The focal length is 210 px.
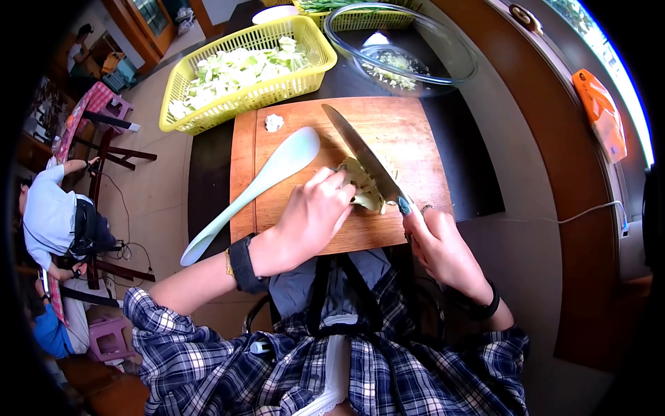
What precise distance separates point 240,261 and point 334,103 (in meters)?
0.29

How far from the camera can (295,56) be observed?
0.32 metres

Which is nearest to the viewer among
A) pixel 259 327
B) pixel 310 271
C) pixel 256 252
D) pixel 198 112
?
pixel 256 252

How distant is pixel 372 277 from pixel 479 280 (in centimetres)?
37.3

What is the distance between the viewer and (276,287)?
1.798ft

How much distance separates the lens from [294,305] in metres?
0.53

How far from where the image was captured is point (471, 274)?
186 millimetres

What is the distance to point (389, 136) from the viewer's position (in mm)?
324

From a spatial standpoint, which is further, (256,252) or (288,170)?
(288,170)

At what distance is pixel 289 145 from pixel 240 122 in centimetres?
11.5

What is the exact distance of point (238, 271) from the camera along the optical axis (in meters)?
0.20

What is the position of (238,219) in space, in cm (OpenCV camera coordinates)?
(-14.2, 0.4, 29.5)

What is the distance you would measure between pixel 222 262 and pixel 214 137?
0.30 meters

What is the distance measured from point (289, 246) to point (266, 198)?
0.395ft

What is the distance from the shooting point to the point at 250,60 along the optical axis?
31.8cm

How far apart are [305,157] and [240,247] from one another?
167 millimetres

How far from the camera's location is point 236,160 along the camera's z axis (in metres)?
0.31

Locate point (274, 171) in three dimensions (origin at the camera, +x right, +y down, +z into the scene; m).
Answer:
(-0.088, -0.067, 0.299)

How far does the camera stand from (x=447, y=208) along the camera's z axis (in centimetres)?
30.3

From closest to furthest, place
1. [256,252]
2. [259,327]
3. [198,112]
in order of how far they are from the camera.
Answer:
[256,252] < [198,112] < [259,327]

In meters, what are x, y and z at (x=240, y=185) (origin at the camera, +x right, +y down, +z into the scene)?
(-0.145, -0.049, 0.304)

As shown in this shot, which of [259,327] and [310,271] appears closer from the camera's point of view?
[310,271]

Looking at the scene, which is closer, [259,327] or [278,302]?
[278,302]
